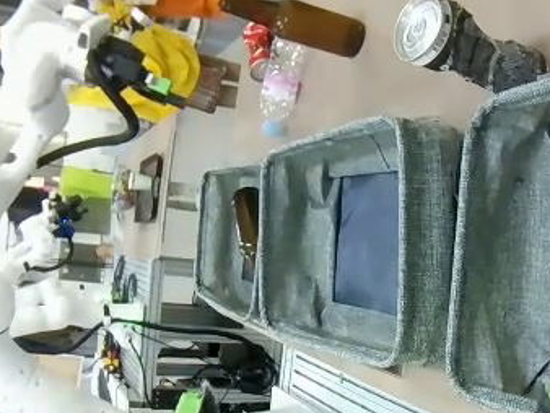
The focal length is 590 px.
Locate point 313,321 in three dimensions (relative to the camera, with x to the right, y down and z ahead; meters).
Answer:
(0.047, 0.143, 0.733)

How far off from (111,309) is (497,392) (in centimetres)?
222.6

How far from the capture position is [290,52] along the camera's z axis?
3.086ft

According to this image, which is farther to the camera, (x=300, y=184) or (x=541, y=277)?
(x=300, y=184)

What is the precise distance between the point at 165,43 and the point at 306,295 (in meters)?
1.98

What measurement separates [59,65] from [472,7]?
0.70 m

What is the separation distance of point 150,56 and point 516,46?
2179 mm

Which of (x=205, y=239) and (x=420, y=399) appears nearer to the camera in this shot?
(x=420, y=399)

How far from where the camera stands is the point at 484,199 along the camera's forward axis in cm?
42.2

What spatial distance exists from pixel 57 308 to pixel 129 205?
60.5 cm

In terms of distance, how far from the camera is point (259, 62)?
1.02 m

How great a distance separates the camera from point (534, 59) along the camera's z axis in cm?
45.3

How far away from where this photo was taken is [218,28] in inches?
128.57

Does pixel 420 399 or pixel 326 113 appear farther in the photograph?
pixel 326 113

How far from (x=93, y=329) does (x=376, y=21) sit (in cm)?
223.9

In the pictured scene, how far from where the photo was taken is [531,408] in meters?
0.34

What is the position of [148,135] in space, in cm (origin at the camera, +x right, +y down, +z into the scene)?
(-58.8, -32.9, 270.6)

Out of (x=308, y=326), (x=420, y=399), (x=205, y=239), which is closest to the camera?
(x=420, y=399)

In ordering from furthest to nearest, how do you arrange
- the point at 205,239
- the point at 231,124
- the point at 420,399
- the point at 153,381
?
the point at 231,124 → the point at 153,381 → the point at 205,239 → the point at 420,399

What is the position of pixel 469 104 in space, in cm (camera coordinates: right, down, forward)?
(18.4, -10.0, 54.3)

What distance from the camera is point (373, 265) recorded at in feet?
2.15

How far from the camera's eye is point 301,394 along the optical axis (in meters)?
1.08

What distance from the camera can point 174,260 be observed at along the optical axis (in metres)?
2.56
